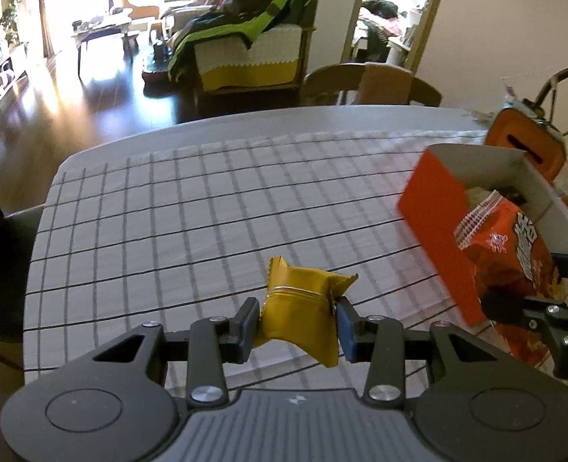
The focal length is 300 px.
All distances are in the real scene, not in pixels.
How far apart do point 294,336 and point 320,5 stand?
2169 mm

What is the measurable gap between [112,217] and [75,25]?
131.56 inches

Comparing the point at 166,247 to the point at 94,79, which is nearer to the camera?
the point at 166,247

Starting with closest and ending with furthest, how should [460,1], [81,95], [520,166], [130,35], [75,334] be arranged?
[75,334] < [520,166] < [460,1] < [81,95] < [130,35]

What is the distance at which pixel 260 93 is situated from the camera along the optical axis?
1.960 m

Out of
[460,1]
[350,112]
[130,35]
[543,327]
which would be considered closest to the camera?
[543,327]

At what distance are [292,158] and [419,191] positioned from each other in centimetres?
19.7

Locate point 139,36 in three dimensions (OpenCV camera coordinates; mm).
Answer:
(-1846, -2433, 2922)

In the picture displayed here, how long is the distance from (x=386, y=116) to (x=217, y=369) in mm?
641

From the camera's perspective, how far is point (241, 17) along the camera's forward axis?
144.5cm

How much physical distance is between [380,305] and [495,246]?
0.193 metres

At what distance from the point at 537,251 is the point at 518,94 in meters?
1.006

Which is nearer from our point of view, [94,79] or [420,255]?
[420,255]

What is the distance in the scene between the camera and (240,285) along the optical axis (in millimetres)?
311

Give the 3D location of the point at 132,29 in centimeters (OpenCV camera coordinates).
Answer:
(-197.9, -257.7, 292.0)

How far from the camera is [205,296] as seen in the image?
0.299m

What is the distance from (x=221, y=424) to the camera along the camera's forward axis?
0.050 meters

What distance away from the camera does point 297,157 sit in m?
0.459

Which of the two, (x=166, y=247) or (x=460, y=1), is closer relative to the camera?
(x=166, y=247)

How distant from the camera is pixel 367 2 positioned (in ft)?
9.081

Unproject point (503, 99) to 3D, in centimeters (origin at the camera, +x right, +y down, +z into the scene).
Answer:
(78.4, -47.7, 80.4)

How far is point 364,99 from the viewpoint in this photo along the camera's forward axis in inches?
30.65

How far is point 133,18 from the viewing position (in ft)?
9.544
